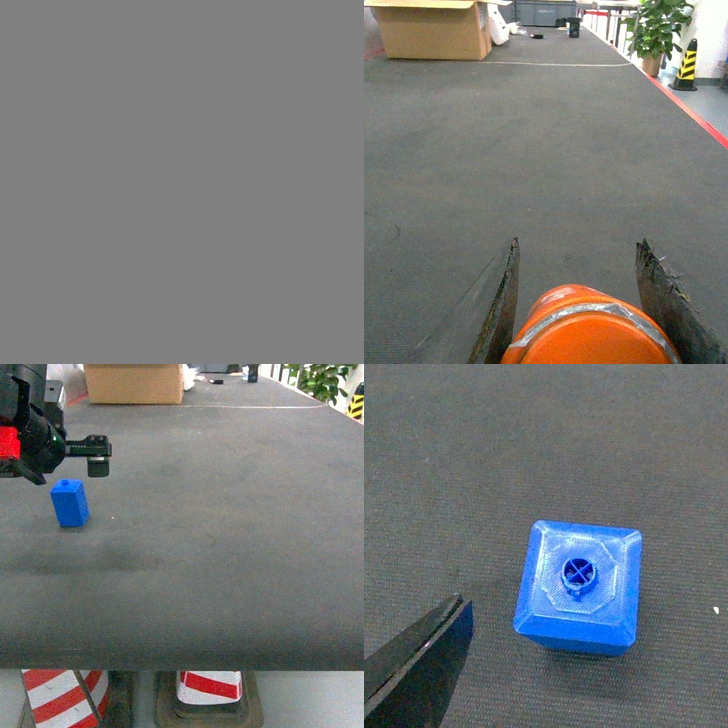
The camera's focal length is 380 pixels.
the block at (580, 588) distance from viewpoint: 13.3 centimetres
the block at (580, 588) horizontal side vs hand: left
